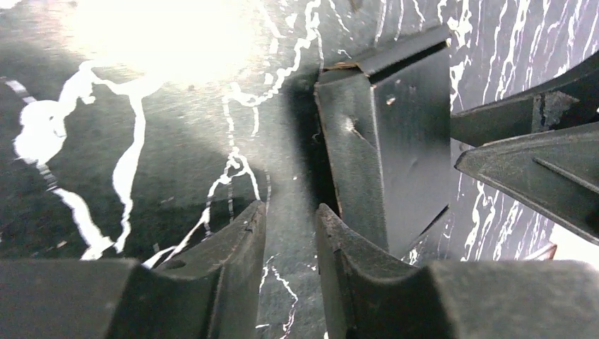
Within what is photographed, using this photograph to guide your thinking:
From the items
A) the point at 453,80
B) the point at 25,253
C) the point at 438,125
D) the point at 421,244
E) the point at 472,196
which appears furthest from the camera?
the point at 472,196

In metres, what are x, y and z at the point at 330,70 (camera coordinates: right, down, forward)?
(0.018, -0.050, 0.150)

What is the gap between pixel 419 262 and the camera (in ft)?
0.92

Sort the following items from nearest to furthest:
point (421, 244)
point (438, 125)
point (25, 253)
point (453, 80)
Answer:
point (25, 253)
point (438, 125)
point (453, 80)
point (421, 244)

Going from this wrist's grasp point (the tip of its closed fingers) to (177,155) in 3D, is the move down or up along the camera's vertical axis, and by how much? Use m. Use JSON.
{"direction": "up", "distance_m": 0.025}

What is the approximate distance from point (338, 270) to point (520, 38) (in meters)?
0.33

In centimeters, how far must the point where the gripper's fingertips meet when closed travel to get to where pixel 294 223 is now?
2.9

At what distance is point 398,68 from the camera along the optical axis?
0.487 feet

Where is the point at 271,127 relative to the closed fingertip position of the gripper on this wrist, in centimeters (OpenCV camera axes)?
(-0.9, -4.0, 0.1)

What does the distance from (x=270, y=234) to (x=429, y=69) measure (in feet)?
0.41

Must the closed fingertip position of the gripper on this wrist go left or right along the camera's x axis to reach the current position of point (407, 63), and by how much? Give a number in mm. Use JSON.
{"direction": "right", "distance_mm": 60}

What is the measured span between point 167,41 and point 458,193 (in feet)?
0.93

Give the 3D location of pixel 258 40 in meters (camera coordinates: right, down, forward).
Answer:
(-0.016, -0.059, 0.136)

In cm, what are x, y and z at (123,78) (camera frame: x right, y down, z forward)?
(-6.1, -3.4, 10.9)

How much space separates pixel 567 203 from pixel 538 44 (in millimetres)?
249

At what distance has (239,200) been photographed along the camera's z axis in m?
0.15

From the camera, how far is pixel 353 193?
16.4cm

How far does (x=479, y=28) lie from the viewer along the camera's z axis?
244 millimetres

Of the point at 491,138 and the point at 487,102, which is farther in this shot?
the point at 487,102

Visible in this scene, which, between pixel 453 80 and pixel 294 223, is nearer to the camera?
pixel 294 223

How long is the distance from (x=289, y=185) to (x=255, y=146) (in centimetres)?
3.1

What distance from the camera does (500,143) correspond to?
6.38 inches

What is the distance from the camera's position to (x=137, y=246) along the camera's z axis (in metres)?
0.13

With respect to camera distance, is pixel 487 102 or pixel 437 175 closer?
pixel 437 175

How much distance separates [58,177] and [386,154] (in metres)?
0.14

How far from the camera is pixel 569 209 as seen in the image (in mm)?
164

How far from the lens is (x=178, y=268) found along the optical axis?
0.07 meters
